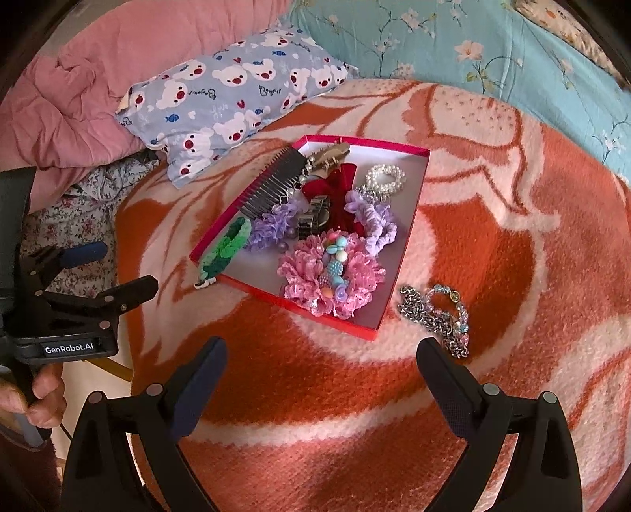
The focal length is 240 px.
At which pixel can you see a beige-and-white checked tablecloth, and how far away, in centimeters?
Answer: I can't answer that: there isn't a beige-and-white checked tablecloth in the photo.
Kindly provide the distance between the point at (320, 451) and the red box at pixel (379, 289). Use a full sentence.
Answer: As the crow flies, the point at (320, 451) to the red box at pixel (379, 289) is 13.7 centimetres.
Where in the image do you see any blanket, and how far from the camera (in centimeters)?
Answer: (493, 244), 23.7 centimetres
What's the camera depth reading for the point at (260, 370)? Use a full sentence.
Answer: The point at (260, 370) lies at roughly 18.6 centimetres from the camera.
what is distance between the point at (398, 71) and the point at (358, 130)
Use a full sentence.
Answer: The segment joining the point at (398, 71) and the point at (358, 130) has a length of 25.0 centimetres.
